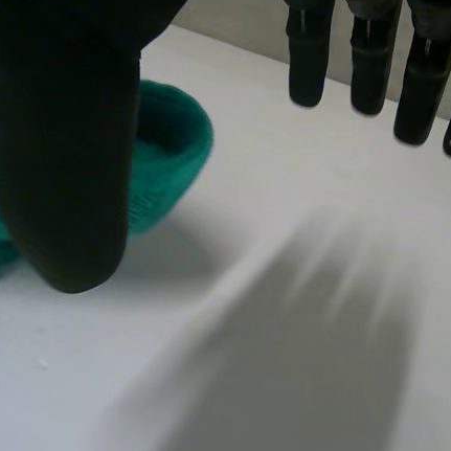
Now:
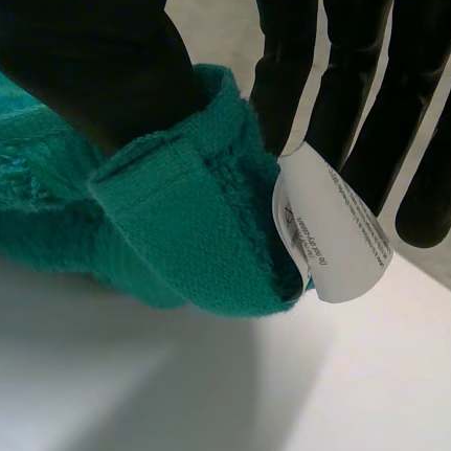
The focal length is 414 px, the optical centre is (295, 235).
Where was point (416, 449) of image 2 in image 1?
out of view
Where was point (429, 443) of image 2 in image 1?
out of view
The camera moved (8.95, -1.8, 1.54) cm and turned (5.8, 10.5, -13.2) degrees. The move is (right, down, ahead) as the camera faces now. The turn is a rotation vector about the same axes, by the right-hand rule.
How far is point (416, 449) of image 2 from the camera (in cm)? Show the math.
Same point in image 1: out of view, so can't triangulate
Depth by eye ≈ 31.3 cm
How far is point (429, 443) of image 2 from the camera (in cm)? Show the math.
Same point in image 1: out of view, so can't triangulate
Depth by eye ≈ 32.8 cm
